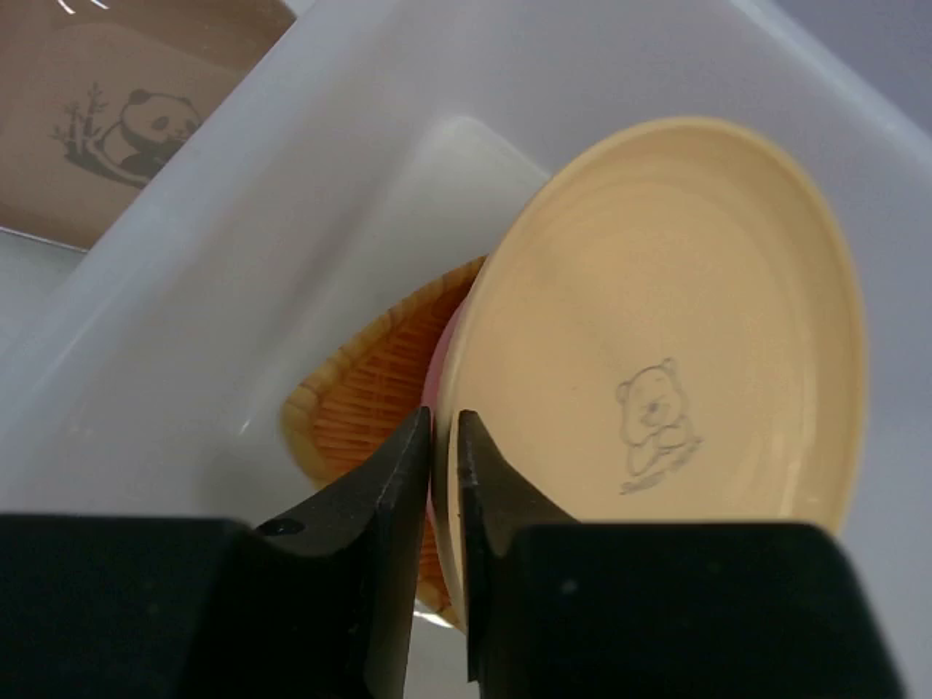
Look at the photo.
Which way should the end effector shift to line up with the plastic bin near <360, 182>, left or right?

left

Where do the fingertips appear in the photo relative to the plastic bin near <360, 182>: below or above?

below

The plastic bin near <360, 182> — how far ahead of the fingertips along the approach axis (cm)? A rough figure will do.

15 cm

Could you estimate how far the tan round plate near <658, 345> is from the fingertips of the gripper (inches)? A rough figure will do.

4 in

